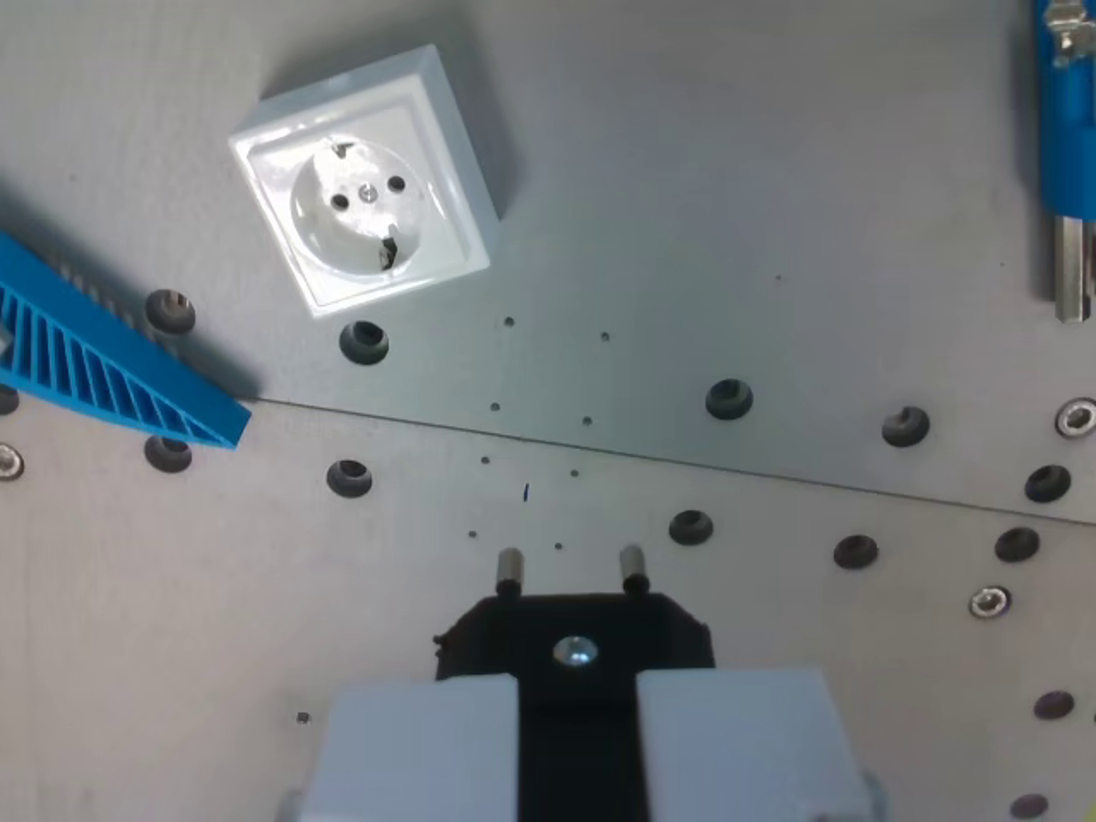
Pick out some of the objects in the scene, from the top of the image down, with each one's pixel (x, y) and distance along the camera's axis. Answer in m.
white power socket: [369, 182], 0.321 m
blue tool: [59, 345], 0.353 m

